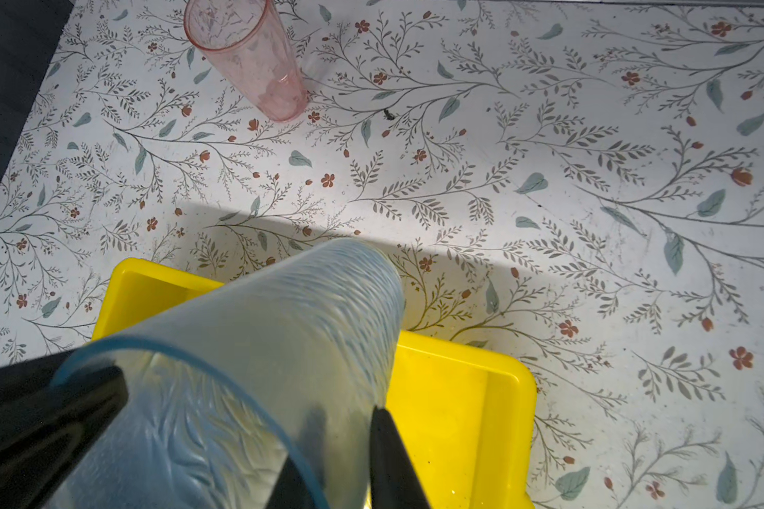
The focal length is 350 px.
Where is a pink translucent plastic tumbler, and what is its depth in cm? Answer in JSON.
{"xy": [234, 25], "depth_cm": 35.2}
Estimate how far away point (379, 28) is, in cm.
43.1
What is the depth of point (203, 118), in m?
0.46
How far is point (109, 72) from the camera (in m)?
0.52
